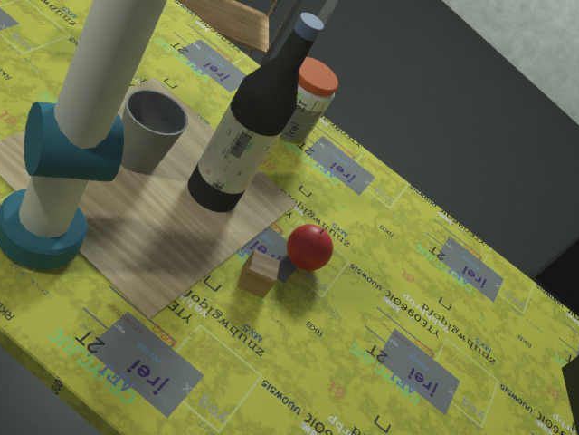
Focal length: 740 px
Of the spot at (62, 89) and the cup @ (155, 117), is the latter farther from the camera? Yes.
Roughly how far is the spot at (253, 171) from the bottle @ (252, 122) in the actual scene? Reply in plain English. The direct distance between the spot at (253, 171) and the bottle @ (252, 122) works out to 9 centimeters.
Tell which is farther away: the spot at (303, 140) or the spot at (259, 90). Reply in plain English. In terms of distance to the camera, between the spot at (303, 140) and the spot at (259, 90) the larger belongs to the spot at (303, 140).
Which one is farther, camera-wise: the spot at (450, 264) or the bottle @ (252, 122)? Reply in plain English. Between the spot at (450, 264) and the bottle @ (252, 122), the more distant from the lens is the spot at (450, 264).
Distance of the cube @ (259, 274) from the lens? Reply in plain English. As far as I can tell, the cube @ (259, 274) is 94 centimeters from the camera.
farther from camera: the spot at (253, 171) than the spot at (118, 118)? Yes.
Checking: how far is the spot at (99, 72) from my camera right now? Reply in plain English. Measured from the camera, the spot at (99, 72) is 66 centimeters away.
